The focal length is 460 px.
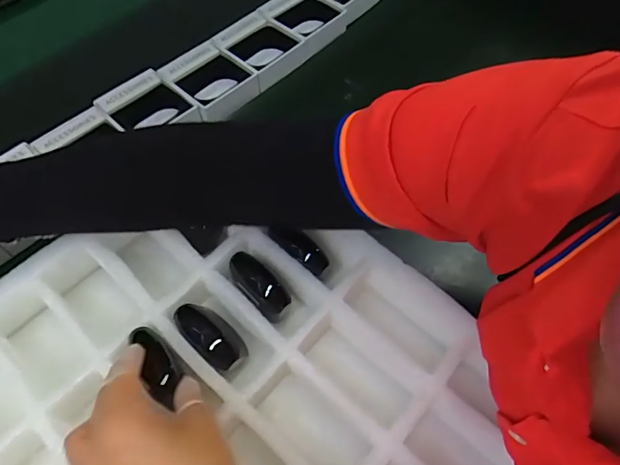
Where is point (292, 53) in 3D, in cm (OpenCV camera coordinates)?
(-2.1, -21.6, 54.9)

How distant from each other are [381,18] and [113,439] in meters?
0.581

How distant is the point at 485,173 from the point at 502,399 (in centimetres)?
14.7

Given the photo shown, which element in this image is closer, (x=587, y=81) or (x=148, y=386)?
(x=587, y=81)

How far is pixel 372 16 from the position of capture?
626mm

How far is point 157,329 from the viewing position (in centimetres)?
33.9

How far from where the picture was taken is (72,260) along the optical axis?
37.8 centimetres

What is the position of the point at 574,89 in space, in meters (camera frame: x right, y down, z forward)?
(0.123, -0.067, 0.213)

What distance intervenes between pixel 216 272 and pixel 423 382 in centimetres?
17.7

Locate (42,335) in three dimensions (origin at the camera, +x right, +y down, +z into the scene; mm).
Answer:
(-212, 82, 362)

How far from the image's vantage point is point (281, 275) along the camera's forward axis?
374mm

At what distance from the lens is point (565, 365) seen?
0.673ft

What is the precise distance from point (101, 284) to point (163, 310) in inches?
3.17

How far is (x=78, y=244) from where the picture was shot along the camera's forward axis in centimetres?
37.2

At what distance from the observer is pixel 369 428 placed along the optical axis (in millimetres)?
311

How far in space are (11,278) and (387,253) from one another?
29.6 centimetres

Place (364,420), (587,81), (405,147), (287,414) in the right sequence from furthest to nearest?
(287,414)
(364,420)
(405,147)
(587,81)

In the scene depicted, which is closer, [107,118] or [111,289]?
[111,289]

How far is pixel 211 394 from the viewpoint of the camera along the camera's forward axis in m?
0.317

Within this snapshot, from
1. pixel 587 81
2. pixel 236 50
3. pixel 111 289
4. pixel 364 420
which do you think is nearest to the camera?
pixel 587 81

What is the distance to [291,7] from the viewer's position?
59.9 cm

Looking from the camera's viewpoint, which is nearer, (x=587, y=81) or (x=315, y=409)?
(x=587, y=81)

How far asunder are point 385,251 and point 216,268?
137mm
